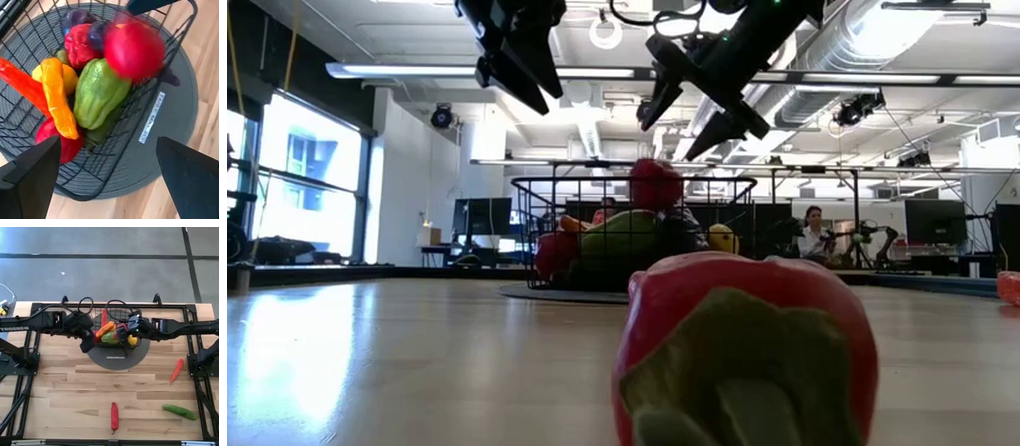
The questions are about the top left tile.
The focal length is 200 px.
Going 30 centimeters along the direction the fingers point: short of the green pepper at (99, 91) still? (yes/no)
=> no
